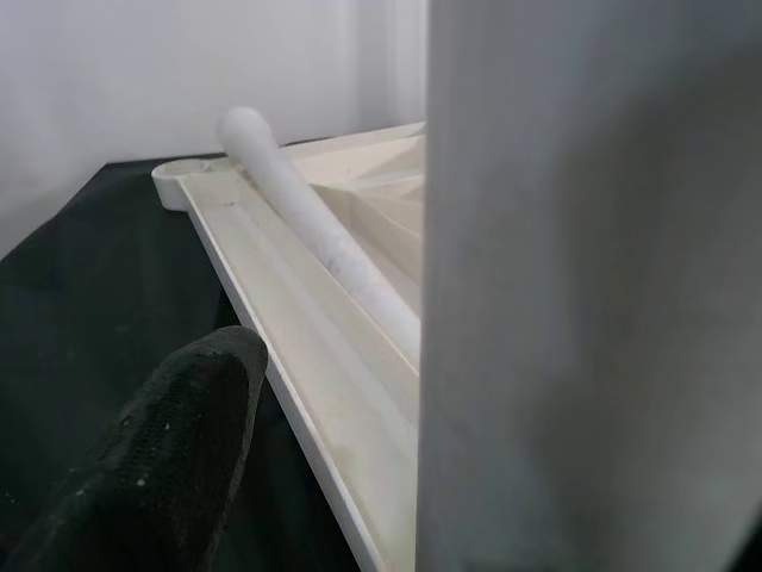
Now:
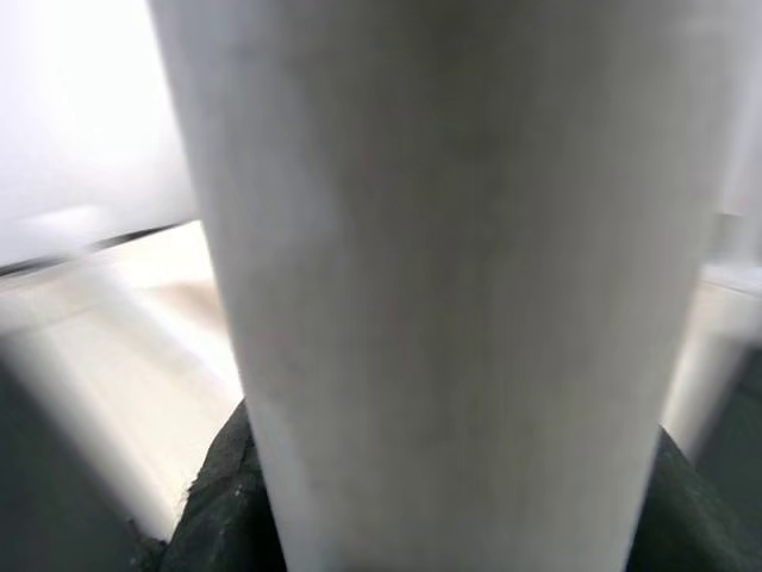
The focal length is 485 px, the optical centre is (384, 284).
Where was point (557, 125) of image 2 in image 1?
out of view
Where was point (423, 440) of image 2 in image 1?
out of view
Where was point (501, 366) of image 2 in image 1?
out of view
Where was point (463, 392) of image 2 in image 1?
out of view
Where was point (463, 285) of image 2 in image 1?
out of view
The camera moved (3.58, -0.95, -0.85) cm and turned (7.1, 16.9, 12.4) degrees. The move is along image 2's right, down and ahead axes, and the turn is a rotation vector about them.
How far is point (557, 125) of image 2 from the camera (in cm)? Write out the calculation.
Match in image 1: out of view, so can't triangulate
Depth by eye ≈ 4.7 cm
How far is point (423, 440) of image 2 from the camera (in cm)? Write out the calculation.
Match in image 1: out of view, so can't triangulate
Depth by eye ≈ 5.8 cm
